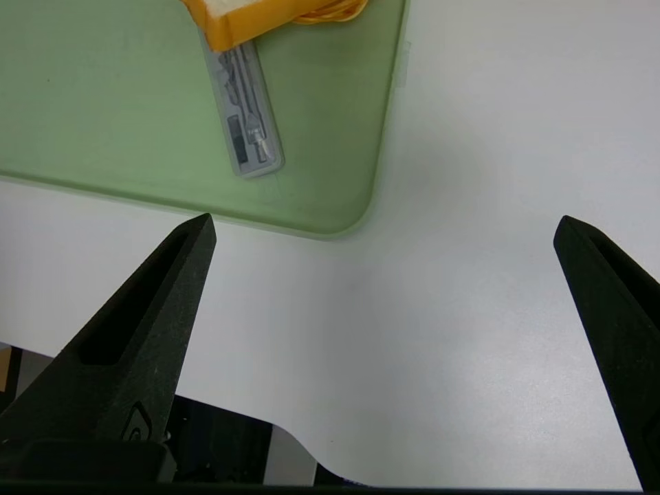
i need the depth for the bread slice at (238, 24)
23.6 centimetres
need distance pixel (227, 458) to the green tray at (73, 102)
35.7 centimetres
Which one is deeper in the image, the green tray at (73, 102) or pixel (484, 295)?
the green tray at (73, 102)
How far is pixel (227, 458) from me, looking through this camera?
45.0 centimetres
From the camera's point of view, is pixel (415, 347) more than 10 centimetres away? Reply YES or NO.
YES
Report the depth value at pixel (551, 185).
27.8 centimetres
